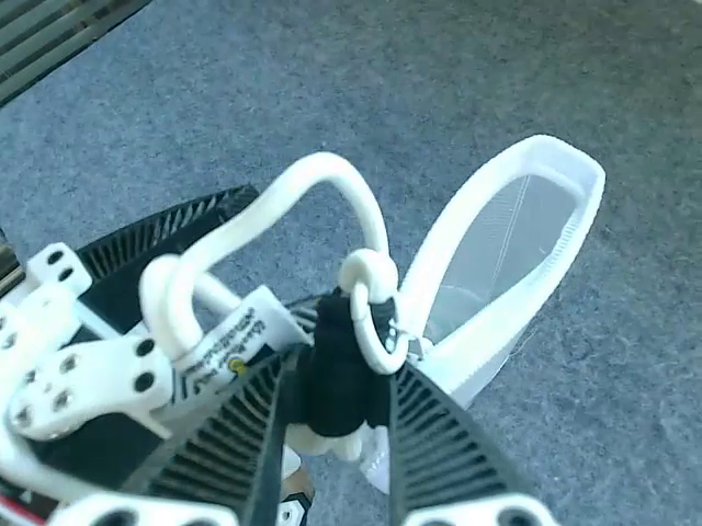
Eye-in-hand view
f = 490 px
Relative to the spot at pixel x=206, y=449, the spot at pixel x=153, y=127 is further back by 40.0 centimeters.
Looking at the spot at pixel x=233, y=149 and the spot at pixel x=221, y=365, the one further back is the spot at pixel x=233, y=149.
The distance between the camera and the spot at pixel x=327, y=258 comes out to 40.0 centimeters.
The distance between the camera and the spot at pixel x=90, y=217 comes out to 45.9 centimeters.
